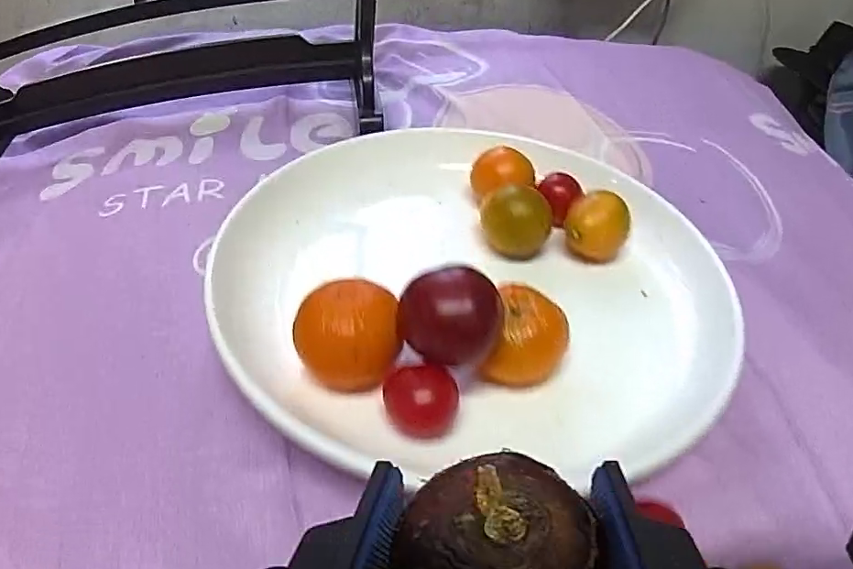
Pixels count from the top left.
Width-wise, the dark purple round fruit at pixel [449, 317] comes in at 38 millimetres.
When the dark purple round fruit at pixel [449, 317] and the white oval plate are compared by distance to the camera, the closer is the dark purple round fruit.
